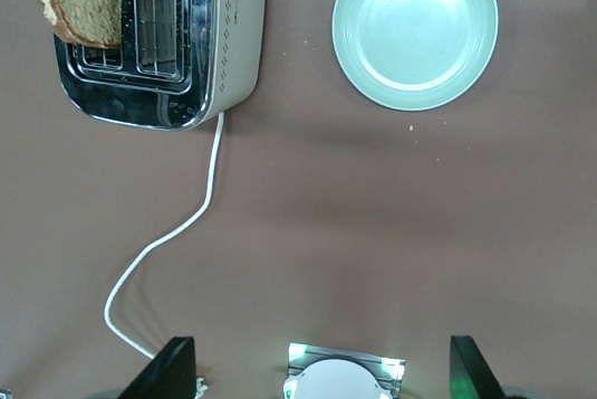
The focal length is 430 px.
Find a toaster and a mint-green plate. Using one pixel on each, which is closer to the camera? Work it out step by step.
Toaster: at (231, 9), depth ≈ 41.8 cm
Mint-green plate: at (415, 19), depth ≈ 53.2 cm
Depths: 41.8 < 53.2
Answer: toaster
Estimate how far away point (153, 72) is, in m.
0.404
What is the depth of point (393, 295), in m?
0.676
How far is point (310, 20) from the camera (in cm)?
54.7
